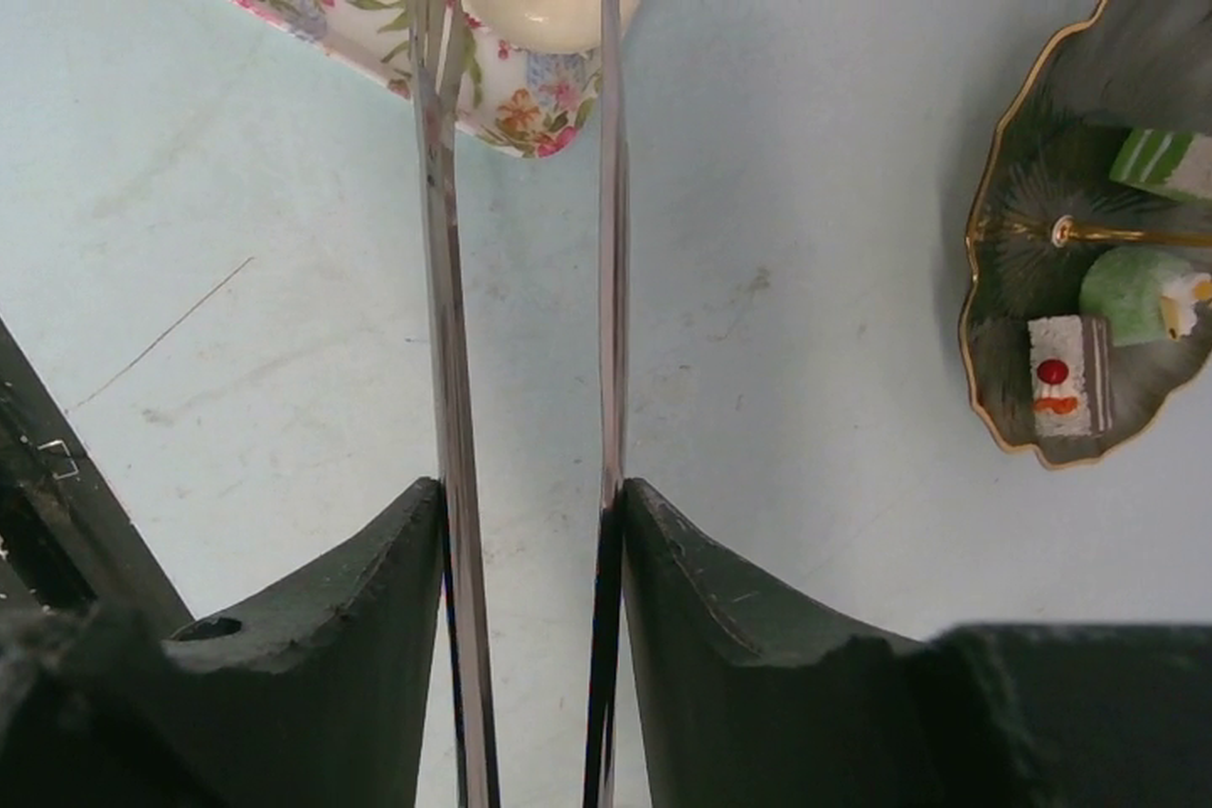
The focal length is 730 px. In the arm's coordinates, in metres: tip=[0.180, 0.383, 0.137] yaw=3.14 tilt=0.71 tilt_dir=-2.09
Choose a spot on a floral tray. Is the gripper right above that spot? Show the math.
Floral tray: at (527, 91)
Going straight down, the gripper lands at: (390, 364)
Offset right in the image ≈ 0.053 m
Offset up in the image ≈ 0.093 m
Image right, in the arm's axes = (cos(yaw), sin(yaw)) = (cos(3.14), sin(3.14)) = (-1.000, 0.002)
Image up, in the arm's axes = (-sin(yaw), cos(yaw)) = (-0.002, -1.000)
Move = offset right * image right + offset up * image up = 0.053 * (-1.000, 0.002) + 0.093 * (-0.002, -1.000) = (-0.053, -0.093) m
Goal = tip + move = (0.180, 0.383) + (-0.053, -0.093) = (0.127, 0.290) m
Length of the move = sqrt((-0.053)^2 + (-0.093)^2) = 0.107 m
Lined up (within 0.02 m)? 0.107 >= 0.02, so no
